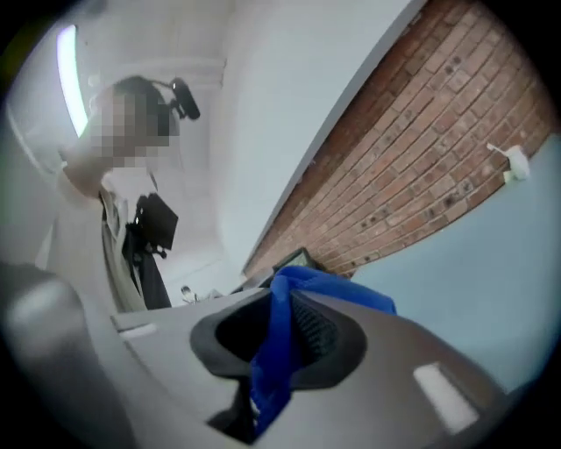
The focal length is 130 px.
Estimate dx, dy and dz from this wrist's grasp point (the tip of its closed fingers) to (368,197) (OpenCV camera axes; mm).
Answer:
(437, -185, 471)

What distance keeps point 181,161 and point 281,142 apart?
189.7cm

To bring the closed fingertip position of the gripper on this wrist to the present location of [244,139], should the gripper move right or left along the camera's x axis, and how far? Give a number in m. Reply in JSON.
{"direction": "left", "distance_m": 0.288}

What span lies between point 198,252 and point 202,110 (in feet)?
11.02

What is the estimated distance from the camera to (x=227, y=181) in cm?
155.8

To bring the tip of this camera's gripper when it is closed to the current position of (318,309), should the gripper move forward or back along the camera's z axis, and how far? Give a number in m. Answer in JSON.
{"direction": "back", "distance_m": 0.034}

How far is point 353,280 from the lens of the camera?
640 mm

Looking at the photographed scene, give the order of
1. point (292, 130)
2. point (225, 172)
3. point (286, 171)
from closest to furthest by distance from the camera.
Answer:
point (292, 130)
point (286, 171)
point (225, 172)

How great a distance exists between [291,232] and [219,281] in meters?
3.00

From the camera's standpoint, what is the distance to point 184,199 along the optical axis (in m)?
2.34

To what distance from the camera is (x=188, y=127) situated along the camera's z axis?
1287 mm

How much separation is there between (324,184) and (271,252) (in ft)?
3.68

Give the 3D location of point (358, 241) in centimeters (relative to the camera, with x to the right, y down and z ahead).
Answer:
(44.4, 9.9, 70.0)

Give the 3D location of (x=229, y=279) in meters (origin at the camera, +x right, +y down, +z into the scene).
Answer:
(-1.385, 1.465, 3.263)

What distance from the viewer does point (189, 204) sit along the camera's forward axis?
8.395 feet

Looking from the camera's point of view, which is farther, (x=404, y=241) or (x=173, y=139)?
(x=173, y=139)

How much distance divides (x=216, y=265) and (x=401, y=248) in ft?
12.62

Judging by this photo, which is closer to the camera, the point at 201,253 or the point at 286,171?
the point at 286,171

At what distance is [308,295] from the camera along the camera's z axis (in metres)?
0.09

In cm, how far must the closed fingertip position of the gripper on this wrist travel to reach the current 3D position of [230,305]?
4.1

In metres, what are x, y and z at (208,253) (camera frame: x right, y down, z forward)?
(-2.055, 0.829, 3.421)

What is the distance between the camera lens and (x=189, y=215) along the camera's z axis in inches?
111.40

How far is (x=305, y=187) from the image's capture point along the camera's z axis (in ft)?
2.84

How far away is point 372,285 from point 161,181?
283.2 centimetres

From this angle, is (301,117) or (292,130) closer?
(301,117)

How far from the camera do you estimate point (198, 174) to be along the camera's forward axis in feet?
6.80

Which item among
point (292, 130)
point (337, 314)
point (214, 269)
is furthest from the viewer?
point (214, 269)
